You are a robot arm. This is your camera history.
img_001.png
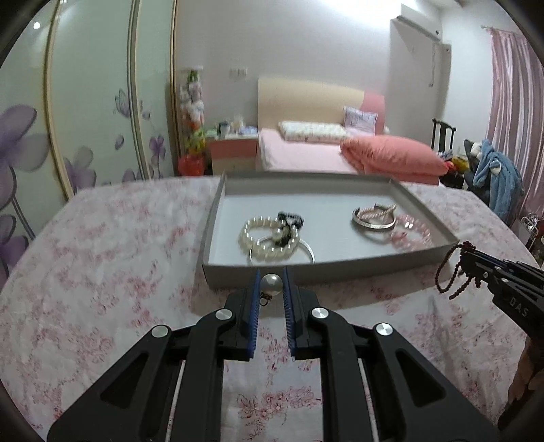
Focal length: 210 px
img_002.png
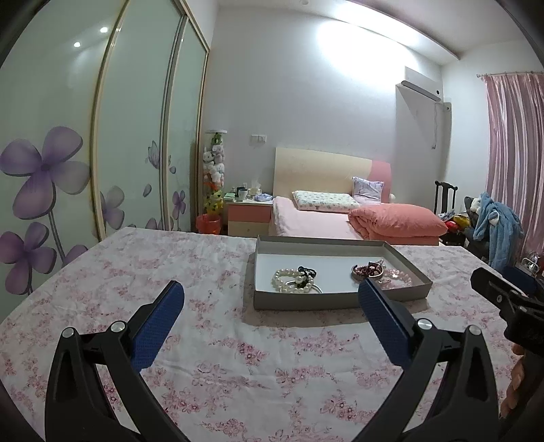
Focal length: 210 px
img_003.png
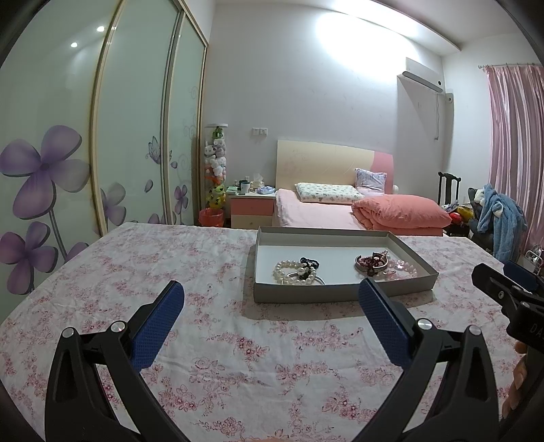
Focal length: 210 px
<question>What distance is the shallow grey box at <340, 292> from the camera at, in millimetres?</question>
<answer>271 millimetres</answer>
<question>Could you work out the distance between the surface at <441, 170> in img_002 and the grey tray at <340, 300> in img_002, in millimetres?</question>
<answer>3413 millimetres</answer>
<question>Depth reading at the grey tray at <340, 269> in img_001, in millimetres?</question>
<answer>186 millimetres</answer>
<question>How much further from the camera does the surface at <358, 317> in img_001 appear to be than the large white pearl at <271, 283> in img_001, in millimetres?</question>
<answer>50 millimetres</answer>
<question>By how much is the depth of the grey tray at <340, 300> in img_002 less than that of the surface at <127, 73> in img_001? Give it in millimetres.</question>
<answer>595 millimetres</answer>
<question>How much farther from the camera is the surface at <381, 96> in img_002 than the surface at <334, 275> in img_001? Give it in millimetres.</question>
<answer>1905 millimetres</answer>
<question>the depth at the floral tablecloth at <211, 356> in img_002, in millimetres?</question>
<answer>192 millimetres</answer>
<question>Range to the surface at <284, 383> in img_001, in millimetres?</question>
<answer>120 millimetres</answer>
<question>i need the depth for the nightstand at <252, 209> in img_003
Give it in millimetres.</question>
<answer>2107 millimetres</answer>
